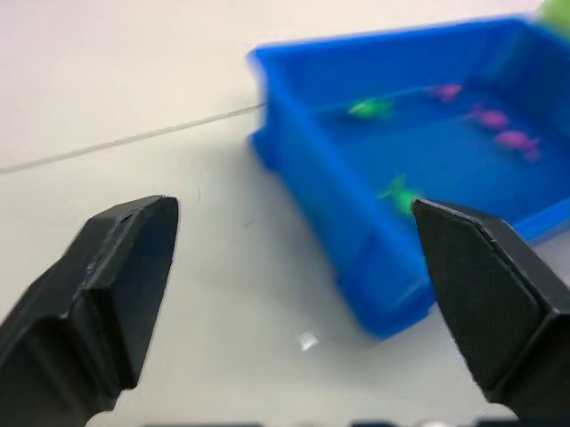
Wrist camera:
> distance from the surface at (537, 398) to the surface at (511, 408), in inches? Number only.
0.3
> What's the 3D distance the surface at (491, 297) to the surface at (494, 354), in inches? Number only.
0.4
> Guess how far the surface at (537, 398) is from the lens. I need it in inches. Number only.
2.4
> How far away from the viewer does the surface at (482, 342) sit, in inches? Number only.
2.7
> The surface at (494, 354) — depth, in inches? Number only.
2.6
